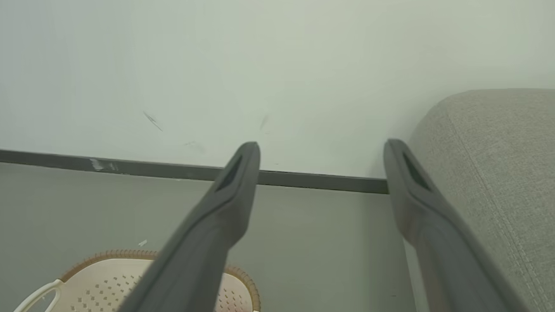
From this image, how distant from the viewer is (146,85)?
65.7 cm

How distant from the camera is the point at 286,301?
56.1 cm

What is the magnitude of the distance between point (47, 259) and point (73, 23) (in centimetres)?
46.5

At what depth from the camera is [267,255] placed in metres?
0.633

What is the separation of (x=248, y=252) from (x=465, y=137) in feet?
1.488

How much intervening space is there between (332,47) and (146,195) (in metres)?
0.559

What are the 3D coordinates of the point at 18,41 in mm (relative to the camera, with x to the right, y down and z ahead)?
(-522, -232, 648)

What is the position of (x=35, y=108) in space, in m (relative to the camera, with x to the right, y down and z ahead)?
(-0.562, -0.112, 0.761)

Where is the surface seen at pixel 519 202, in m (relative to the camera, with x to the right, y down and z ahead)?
(0.222, 0.044, 0.268)

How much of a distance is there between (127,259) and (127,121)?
366mm

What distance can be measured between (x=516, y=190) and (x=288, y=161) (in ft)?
1.598

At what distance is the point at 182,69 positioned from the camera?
24.28 inches

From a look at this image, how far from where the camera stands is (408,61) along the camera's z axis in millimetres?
512

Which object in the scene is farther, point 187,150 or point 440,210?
point 187,150

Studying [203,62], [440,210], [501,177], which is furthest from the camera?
[203,62]

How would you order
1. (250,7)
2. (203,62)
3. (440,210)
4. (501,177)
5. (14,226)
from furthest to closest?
1. (14,226)
2. (203,62)
3. (250,7)
4. (501,177)
5. (440,210)

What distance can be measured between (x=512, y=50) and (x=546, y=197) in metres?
0.325

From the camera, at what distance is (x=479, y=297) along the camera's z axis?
0.177ft

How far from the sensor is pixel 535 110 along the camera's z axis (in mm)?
354

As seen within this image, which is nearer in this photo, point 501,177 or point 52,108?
point 501,177

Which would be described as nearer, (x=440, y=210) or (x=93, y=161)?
(x=440, y=210)

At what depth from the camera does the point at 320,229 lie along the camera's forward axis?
2.205 feet

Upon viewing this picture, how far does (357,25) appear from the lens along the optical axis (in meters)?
0.493
